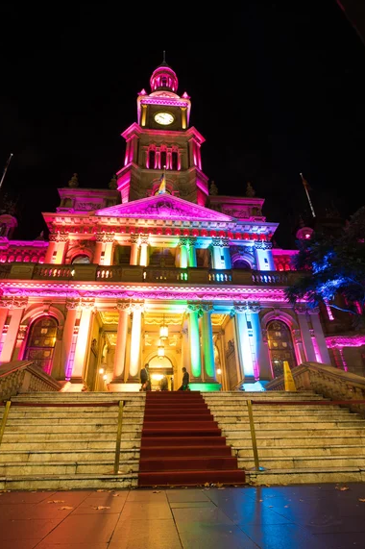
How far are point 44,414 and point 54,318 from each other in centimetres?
1195

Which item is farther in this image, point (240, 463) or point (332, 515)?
point (240, 463)

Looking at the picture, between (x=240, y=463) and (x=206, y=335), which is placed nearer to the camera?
(x=240, y=463)

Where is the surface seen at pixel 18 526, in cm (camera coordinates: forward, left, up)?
(363, 190, -291)

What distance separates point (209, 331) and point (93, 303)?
305 inches

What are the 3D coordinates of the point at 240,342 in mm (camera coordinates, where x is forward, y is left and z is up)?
(20275, -3764, -4407)

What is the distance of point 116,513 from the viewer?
415 cm

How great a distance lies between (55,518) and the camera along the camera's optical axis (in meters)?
3.93

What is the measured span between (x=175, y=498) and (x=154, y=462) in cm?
173

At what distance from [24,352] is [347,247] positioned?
65.5 ft

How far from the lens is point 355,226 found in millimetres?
21136

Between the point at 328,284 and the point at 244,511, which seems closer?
the point at 244,511

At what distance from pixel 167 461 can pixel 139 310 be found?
13962 mm

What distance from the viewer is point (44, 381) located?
1465cm

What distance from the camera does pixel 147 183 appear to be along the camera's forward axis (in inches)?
1206

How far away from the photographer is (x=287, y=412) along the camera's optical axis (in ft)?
31.9

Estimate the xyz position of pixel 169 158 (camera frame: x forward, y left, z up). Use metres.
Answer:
(32.90, 1.39, 12.42)

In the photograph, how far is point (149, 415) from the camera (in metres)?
9.44

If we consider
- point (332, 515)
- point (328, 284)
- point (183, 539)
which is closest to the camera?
point (183, 539)

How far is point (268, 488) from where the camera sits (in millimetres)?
5536

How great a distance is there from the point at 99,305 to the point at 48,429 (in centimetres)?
1256

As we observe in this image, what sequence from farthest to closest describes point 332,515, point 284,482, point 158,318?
point 158,318 > point 284,482 > point 332,515

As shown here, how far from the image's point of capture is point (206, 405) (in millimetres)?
10738
